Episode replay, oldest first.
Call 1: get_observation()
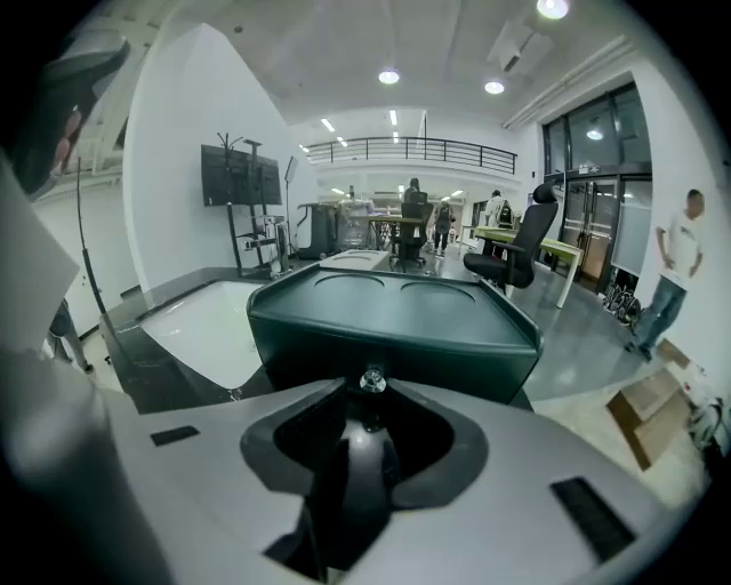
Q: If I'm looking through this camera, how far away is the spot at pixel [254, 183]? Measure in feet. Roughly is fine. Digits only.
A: 5
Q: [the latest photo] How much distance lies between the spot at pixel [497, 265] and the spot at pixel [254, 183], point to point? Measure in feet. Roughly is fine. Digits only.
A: 9
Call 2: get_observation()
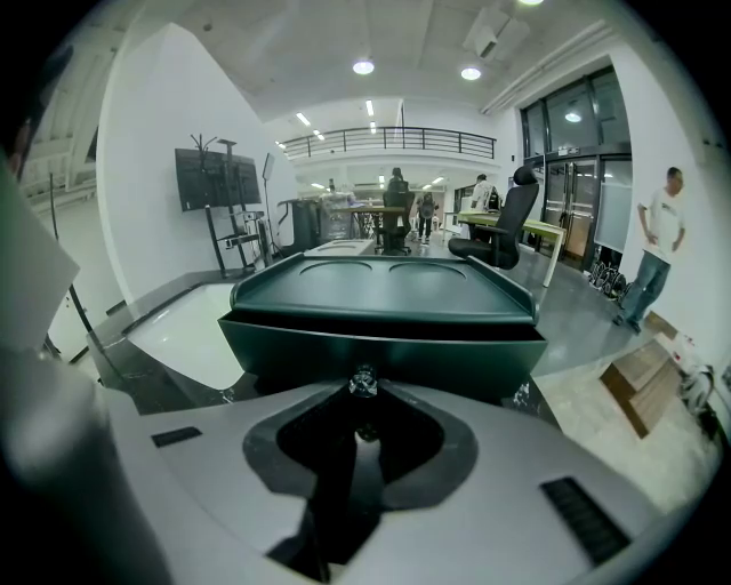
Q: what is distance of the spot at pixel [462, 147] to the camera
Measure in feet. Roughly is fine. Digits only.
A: 13
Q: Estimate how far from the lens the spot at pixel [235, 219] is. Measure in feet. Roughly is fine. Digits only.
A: 5
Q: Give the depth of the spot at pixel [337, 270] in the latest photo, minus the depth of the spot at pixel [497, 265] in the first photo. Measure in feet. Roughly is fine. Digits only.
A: -3
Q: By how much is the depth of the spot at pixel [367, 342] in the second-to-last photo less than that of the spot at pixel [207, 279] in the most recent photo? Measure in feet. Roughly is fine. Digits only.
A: 1
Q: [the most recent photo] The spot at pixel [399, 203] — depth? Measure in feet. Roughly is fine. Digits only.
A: 7
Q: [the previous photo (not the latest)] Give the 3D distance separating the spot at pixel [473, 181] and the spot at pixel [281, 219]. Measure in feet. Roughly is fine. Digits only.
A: 19
